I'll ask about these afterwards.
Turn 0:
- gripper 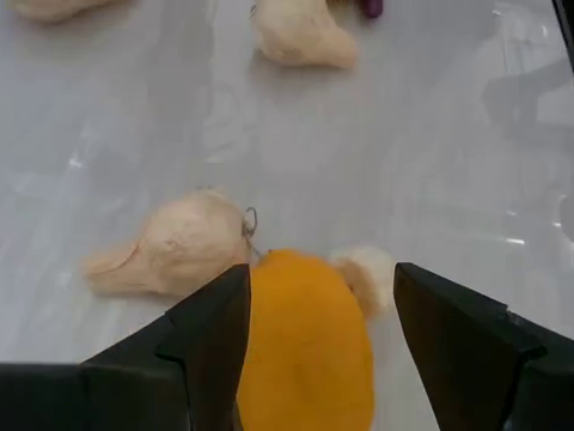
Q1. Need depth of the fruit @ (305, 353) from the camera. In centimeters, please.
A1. 13.8 cm

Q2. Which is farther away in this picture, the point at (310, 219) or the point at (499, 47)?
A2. the point at (499, 47)

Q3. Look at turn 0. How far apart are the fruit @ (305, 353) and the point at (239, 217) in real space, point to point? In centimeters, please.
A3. 6.2 cm

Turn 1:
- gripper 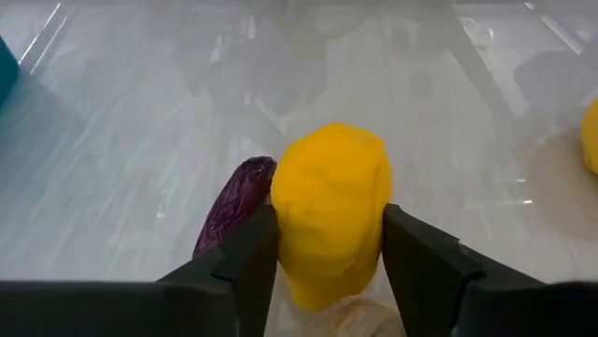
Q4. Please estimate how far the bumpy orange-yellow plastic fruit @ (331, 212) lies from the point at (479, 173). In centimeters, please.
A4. 9.4 cm

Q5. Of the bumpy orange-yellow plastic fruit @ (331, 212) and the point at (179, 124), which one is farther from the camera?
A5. the point at (179, 124)

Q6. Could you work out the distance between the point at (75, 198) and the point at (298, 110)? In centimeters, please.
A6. 10.9 cm

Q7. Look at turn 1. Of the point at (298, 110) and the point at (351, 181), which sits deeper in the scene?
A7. the point at (298, 110)

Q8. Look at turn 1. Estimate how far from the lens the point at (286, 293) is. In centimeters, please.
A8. 11.1 cm

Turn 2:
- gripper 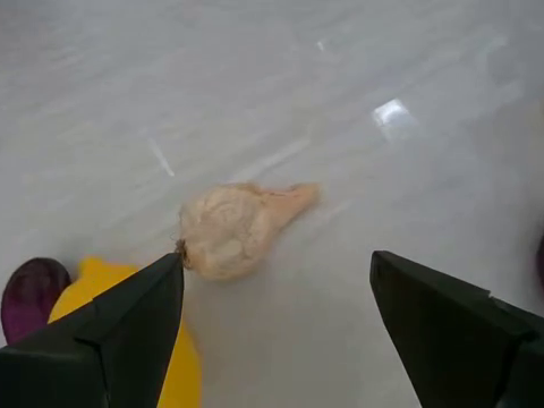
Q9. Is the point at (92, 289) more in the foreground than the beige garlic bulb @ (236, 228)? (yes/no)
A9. yes

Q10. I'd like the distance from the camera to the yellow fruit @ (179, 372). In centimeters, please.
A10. 13.3 cm

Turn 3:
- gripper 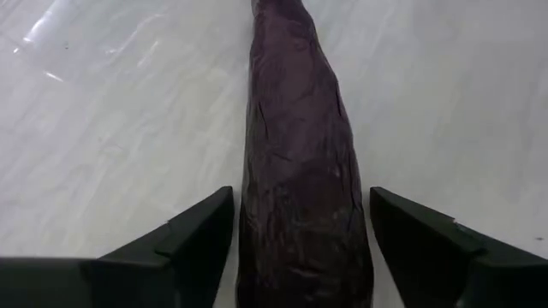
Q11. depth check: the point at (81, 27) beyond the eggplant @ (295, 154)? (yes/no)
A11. yes

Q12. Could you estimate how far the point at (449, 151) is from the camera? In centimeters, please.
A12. 11.3 cm

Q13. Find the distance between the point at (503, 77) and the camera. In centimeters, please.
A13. 12.1 cm

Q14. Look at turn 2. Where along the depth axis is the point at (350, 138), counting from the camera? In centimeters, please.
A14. 19.5 cm

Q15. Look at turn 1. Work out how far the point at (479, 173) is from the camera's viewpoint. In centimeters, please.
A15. 14.2 cm

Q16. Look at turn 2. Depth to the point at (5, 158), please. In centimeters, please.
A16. 16.4 cm

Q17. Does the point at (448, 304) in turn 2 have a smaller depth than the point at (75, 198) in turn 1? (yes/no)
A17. yes

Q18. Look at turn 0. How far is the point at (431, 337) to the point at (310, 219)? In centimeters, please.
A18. 11.2 cm

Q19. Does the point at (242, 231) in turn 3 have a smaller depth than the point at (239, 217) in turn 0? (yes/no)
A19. yes

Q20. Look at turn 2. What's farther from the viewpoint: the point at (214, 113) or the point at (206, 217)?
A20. the point at (214, 113)

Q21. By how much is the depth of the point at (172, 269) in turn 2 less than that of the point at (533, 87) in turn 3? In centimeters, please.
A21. 2.5 cm

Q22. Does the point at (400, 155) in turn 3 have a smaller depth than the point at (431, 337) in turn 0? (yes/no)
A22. no

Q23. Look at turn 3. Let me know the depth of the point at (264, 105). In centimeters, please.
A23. 8.6 cm

